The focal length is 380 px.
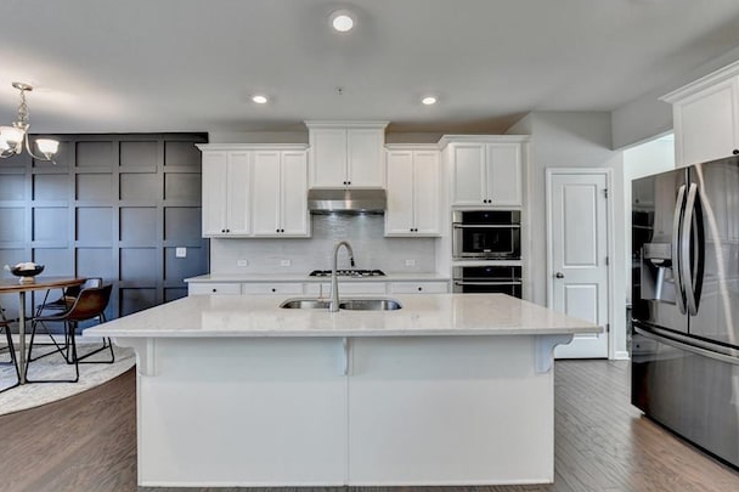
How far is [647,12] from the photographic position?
2298mm

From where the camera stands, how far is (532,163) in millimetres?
4041

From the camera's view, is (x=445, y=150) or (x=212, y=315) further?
(x=445, y=150)

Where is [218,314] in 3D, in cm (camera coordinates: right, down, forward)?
(-79, 36, 199)

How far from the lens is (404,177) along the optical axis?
4.39 meters

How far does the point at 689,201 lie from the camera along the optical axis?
7.41 ft

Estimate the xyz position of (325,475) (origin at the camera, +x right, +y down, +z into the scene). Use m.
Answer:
(-0.22, 1.16, 1.91)

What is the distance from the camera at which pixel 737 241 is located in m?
2.01

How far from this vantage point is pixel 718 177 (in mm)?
2115

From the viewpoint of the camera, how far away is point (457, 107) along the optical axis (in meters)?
3.91

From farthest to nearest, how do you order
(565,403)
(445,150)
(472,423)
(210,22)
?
(445,150) > (565,403) > (210,22) > (472,423)

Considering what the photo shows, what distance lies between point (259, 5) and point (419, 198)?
8.69ft

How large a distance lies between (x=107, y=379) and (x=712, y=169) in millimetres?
4836

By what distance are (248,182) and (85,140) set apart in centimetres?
230

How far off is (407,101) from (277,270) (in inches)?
97.7

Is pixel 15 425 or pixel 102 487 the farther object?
pixel 15 425

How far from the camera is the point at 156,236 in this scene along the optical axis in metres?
4.76

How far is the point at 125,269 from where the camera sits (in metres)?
4.78

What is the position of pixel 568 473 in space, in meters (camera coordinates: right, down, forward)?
(1.08, 1.23, 2.04)

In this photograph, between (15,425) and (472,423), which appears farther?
(15,425)

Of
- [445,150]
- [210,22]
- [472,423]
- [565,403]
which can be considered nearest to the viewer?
[472,423]

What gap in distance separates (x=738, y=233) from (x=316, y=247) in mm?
3735

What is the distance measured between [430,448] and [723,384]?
1692 millimetres
